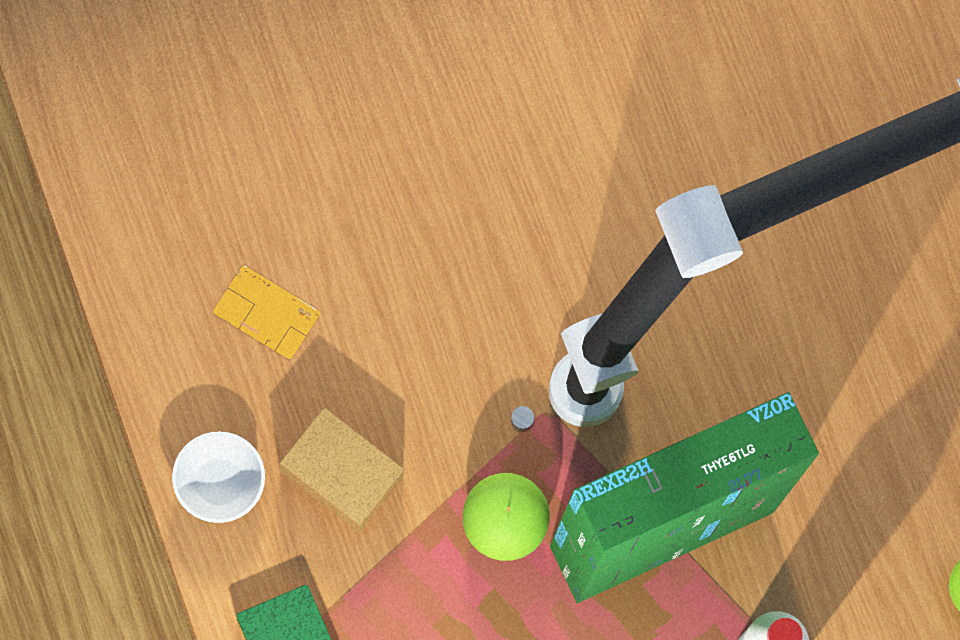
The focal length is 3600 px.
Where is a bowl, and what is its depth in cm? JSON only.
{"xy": [218, 477], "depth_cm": 331.2}
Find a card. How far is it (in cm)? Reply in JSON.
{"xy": [266, 312], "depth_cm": 335.1}
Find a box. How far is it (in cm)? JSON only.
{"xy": [682, 497], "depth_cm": 301.7}
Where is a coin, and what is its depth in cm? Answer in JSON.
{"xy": [522, 417], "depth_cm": 333.8}
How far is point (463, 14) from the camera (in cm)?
342.3
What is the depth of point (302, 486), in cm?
330.2
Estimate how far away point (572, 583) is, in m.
3.274
